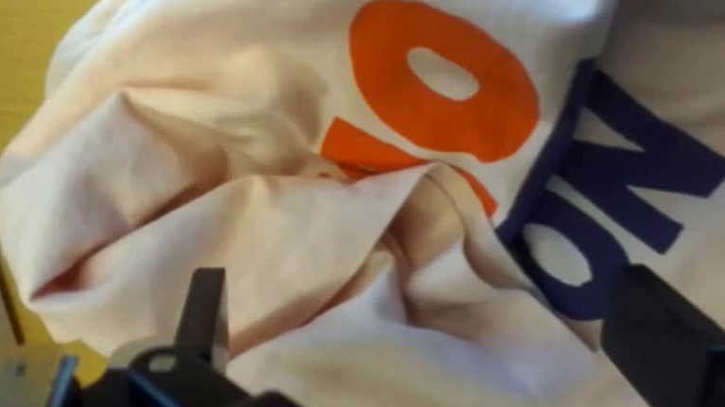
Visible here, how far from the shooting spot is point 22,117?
253mm

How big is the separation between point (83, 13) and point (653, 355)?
20.5 cm

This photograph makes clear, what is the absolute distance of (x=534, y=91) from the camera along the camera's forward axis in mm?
171

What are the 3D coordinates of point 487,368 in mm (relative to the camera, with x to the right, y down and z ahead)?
(33, 45, 190)

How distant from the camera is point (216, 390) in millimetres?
103

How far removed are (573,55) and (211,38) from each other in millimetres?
94

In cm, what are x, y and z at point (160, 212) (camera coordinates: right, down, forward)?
(-6.1, 0.3, 20.5)

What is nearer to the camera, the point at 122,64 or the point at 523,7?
the point at 523,7

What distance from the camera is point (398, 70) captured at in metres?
0.184

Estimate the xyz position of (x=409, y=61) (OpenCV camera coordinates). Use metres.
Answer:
(0.012, -0.036, 0.181)

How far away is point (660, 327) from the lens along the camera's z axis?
14.5 centimetres

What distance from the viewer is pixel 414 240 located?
0.656 ft

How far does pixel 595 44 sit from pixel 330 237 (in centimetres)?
8.3

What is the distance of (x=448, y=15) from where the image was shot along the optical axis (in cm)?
17.0

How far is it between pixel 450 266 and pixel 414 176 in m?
0.026

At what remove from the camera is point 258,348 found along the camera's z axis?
195 mm

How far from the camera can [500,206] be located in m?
0.188

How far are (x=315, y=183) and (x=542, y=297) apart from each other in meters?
0.071

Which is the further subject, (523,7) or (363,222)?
(363,222)

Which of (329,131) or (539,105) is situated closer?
(539,105)

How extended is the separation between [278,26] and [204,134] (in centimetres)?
4.3
